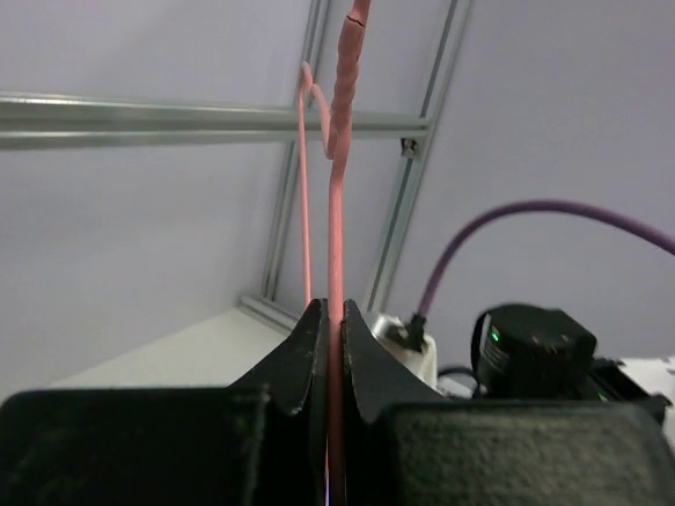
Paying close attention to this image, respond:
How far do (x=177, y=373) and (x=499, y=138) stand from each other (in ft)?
2.242

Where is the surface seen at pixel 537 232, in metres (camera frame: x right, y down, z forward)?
(0.325, -0.034, 0.738)

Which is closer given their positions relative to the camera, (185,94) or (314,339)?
(314,339)

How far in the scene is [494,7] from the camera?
0.691 meters

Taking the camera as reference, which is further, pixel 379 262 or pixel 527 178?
pixel 379 262

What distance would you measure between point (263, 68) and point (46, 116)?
0.596m

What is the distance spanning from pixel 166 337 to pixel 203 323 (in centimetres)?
9.3

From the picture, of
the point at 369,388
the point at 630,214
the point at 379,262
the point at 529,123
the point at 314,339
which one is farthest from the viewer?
the point at 379,262

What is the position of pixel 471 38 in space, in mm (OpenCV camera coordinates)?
(214, -341, 718)

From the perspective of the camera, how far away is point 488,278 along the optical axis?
80.2cm

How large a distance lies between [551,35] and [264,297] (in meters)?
0.792

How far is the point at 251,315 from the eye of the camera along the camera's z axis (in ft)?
3.368

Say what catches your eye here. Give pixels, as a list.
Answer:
- hanger [337, 241]

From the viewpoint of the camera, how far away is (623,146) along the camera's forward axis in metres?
0.641

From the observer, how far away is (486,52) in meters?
0.712

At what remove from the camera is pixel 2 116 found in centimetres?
25.0

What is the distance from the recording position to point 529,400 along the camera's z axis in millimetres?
33

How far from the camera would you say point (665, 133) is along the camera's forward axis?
2.010ft
